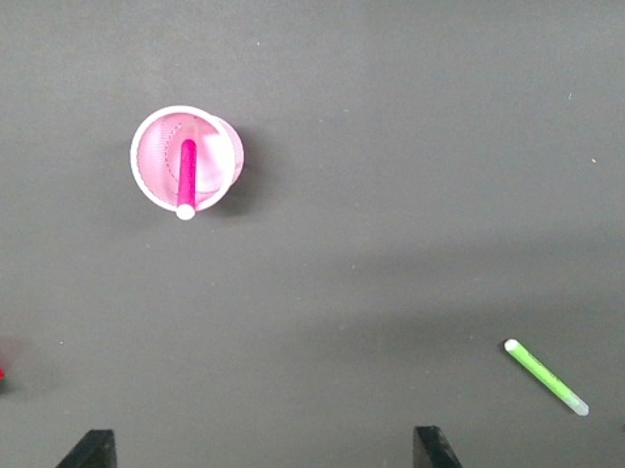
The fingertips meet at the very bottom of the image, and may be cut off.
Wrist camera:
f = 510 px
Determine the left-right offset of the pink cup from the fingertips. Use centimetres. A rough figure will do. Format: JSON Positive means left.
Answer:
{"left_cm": 12}
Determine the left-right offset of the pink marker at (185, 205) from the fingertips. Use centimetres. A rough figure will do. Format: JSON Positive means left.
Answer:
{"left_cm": 8}
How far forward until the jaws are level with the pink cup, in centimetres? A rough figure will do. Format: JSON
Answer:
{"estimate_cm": 32}
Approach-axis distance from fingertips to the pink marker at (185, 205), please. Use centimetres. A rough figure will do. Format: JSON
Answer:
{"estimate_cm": 27}
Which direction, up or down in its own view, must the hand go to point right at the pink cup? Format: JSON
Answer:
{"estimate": "up"}
